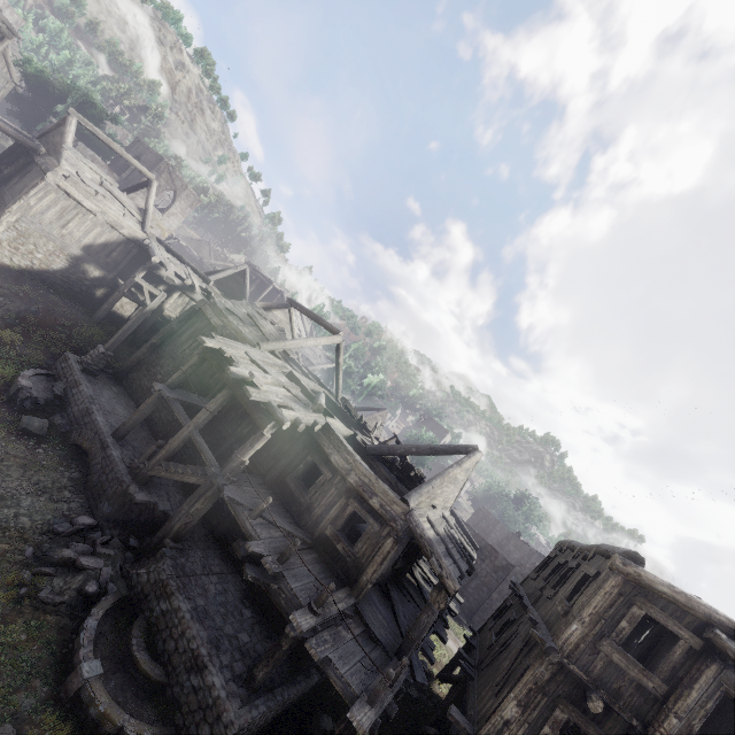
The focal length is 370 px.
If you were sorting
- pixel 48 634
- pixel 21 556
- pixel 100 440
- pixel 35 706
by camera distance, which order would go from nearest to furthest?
1. pixel 35 706
2. pixel 48 634
3. pixel 21 556
4. pixel 100 440

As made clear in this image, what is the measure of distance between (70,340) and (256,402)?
13.8 m

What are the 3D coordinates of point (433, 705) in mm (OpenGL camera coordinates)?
(2583, -13229, -14375)

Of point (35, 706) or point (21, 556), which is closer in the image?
point (35, 706)

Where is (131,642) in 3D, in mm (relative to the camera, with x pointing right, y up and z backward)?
(-5704, -6648, -8883)

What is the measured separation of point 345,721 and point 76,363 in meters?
16.6

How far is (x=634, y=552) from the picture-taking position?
895 cm

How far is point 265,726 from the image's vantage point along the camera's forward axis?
381 inches

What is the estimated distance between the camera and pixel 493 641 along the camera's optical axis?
13.0 m

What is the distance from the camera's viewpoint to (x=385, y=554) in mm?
11141

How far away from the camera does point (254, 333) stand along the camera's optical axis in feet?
56.9

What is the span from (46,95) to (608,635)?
54930mm

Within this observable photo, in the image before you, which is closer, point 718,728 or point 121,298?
point 718,728

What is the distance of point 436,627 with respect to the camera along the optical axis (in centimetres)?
1417

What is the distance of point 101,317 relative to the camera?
68.0ft

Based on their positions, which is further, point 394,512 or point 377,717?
point 394,512

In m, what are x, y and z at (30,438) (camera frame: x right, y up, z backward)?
(-11.71, -2.45, -12.77)

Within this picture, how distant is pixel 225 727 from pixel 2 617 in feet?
18.3

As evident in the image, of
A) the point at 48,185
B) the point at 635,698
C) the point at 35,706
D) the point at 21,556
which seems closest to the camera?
the point at 35,706

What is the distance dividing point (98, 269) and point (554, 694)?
27187 millimetres

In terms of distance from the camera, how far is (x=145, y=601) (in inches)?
387

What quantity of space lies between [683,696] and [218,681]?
1001 centimetres

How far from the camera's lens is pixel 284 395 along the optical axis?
13031mm
